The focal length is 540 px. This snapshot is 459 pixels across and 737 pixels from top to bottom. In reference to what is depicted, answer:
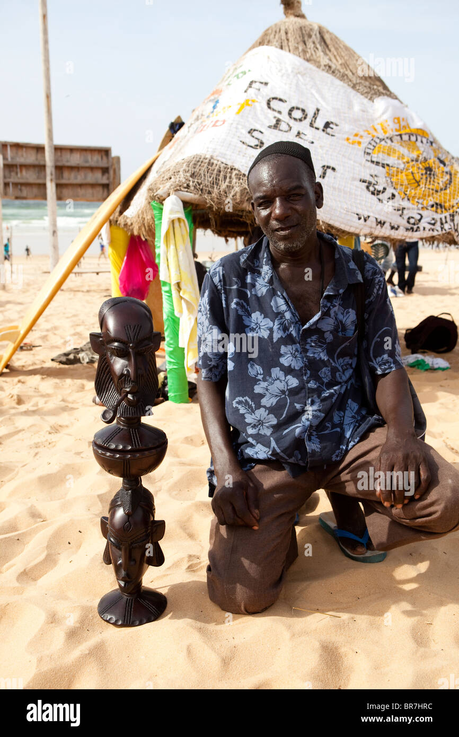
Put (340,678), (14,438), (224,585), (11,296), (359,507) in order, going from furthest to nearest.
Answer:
(11,296) > (14,438) > (359,507) > (224,585) > (340,678)

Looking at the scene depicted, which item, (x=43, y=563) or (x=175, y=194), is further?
(x=175, y=194)

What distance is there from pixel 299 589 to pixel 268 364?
94 cm

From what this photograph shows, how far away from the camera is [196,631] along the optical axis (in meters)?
1.97

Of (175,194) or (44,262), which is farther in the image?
(44,262)

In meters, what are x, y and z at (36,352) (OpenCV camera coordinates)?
(-2.41, -0.20, 6.79)

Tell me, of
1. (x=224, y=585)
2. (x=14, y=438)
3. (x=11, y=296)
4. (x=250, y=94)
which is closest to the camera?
(x=224, y=585)

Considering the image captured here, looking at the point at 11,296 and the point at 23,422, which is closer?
the point at 23,422

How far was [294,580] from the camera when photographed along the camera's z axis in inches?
91.9

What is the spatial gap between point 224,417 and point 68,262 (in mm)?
3845

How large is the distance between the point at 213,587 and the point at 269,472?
503mm

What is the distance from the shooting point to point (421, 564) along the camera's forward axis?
240cm

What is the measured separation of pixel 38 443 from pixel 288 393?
232 cm

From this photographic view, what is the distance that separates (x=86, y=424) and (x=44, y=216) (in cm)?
4007

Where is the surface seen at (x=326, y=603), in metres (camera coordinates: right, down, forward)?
(0.39, 0.93, 2.15)

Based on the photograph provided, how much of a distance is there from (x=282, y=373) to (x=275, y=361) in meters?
0.06

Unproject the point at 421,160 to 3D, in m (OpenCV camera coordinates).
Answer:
(1.80, -1.95, 5.11)

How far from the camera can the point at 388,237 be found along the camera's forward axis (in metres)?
5.04

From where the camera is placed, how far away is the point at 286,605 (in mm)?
2162

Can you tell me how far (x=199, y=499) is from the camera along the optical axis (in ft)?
9.91

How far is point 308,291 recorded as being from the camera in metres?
2.29

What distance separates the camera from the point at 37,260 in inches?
861

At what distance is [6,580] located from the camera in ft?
7.45
